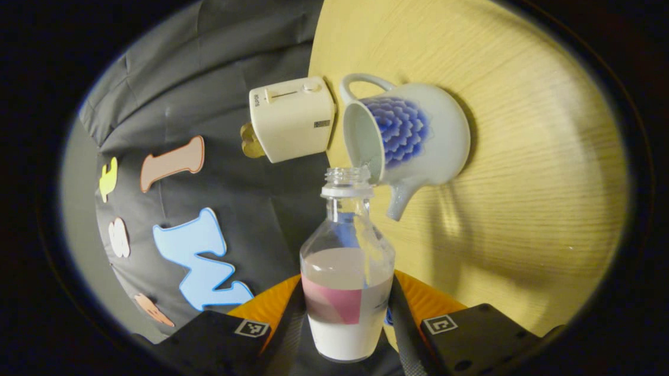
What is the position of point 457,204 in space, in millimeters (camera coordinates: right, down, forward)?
(110, 16, 143)

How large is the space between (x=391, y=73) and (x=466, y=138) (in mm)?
115

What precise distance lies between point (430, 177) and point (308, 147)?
375mm

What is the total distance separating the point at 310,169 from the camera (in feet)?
1.81

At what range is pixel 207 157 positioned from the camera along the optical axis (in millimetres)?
503

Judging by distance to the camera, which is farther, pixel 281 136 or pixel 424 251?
pixel 281 136

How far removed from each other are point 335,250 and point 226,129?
620mm

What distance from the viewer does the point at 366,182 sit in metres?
0.11

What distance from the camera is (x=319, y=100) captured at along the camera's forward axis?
0.32 metres

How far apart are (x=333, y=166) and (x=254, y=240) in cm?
33.0

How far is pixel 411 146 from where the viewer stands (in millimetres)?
100

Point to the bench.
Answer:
(525, 154)

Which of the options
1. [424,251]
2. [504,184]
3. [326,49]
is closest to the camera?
[504,184]

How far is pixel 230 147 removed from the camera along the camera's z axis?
522 millimetres

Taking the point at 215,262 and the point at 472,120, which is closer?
the point at 472,120

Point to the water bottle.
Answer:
[346,271]

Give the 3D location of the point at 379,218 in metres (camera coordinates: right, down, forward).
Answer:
(0.083, 0.065, 0.342)

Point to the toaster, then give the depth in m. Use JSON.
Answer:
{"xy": [294, 118], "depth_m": 0.315}

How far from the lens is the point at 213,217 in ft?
1.55

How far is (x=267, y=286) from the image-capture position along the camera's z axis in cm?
46.6
